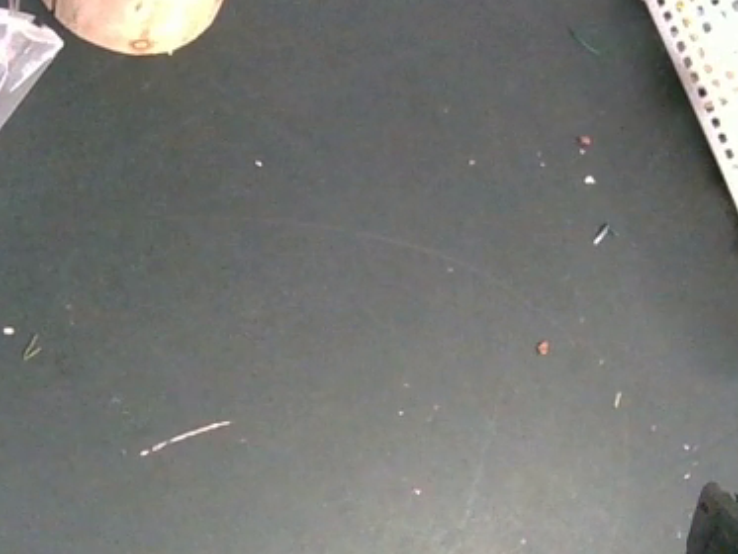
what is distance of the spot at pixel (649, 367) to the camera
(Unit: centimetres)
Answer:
45.1 cm
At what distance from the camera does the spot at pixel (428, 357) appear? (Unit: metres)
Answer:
0.394 m
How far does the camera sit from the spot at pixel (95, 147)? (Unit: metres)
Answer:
0.348 m
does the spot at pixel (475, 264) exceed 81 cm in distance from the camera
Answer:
no
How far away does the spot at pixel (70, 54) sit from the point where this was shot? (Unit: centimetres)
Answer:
35.2 cm
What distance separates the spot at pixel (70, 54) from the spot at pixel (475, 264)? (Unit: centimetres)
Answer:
22.8 cm
